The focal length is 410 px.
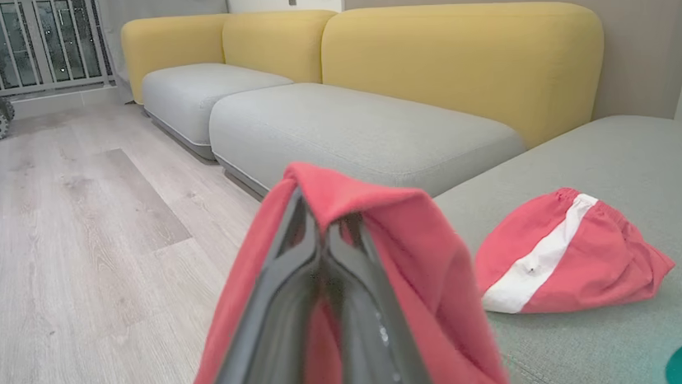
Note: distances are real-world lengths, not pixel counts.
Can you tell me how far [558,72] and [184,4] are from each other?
10.145ft

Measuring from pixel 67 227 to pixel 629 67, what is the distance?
1.926 m

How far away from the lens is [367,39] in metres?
1.656

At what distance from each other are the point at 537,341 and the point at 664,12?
113.6 cm

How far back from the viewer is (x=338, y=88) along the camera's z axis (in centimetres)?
164.5

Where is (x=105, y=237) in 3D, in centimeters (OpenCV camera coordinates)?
(-79.6, 15.4, 135.7)

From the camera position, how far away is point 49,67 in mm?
3075

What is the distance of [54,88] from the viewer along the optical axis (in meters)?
3.135

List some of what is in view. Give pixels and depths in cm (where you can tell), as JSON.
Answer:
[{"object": "yellow-backed sofa", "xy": [459, 61], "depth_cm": 132.8}, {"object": "red cloth", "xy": [434, 274]}, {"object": "banded garment", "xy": [563, 267], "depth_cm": 47.7}]

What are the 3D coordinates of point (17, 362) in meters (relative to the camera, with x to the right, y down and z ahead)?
(-0.715, 0.378, 0.894)

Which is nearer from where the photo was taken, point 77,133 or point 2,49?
point 77,133

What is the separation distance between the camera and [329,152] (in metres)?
1.085

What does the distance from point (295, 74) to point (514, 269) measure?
1826 mm

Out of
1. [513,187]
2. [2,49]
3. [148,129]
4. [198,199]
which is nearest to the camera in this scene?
[513,187]

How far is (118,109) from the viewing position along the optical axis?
117.51 inches

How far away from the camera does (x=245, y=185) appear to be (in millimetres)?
1687

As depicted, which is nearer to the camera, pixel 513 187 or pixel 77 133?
pixel 513 187

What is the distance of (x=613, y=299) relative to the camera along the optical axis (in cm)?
46.2
